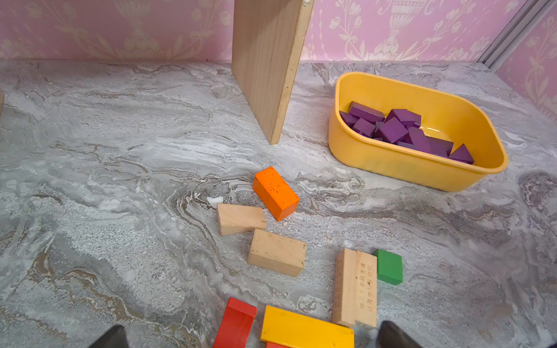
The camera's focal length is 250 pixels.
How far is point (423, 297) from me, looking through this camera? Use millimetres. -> About 306 mm.
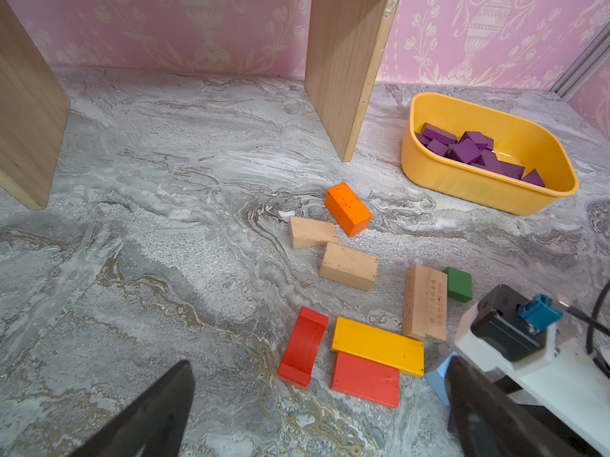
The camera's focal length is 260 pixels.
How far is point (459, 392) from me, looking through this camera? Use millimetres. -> About 84 mm.
